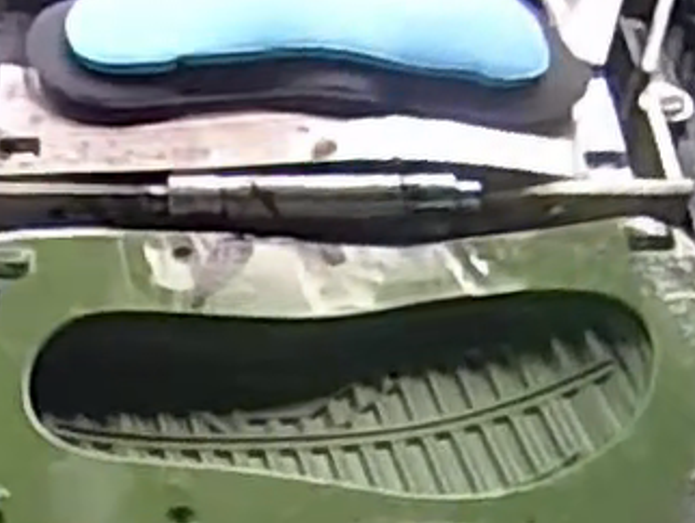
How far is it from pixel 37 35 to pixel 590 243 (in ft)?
1.017

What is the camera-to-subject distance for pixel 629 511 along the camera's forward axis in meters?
0.555

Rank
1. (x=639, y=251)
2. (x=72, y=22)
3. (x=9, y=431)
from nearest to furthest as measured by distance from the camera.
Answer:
(x=9, y=431) → (x=639, y=251) → (x=72, y=22)

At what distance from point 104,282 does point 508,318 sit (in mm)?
185

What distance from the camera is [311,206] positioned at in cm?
64.9

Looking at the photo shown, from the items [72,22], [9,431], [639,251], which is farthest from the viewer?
[72,22]

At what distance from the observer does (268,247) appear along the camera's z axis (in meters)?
0.636

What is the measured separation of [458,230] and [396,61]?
101 millimetres

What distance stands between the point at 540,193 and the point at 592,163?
43 millimetres

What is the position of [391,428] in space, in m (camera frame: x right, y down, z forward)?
(0.020, 0.075, 0.614)

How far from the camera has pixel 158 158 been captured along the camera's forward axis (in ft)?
2.179

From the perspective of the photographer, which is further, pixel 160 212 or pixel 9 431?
pixel 160 212

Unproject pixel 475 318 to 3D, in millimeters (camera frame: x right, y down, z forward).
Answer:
(59, 26, 633)

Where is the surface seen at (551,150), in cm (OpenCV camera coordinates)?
(10.2, -5.6, 69.6)

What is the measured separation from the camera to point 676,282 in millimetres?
630

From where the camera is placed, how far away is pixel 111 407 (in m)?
0.598

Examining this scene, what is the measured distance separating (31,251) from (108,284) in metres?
0.040

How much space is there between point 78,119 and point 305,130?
11.5cm

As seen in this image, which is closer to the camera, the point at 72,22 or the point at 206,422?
the point at 206,422

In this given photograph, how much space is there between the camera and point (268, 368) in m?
0.617

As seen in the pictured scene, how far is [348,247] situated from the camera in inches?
25.31

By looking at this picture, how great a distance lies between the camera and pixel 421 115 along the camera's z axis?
2.260 feet

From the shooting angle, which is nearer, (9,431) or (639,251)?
(9,431)
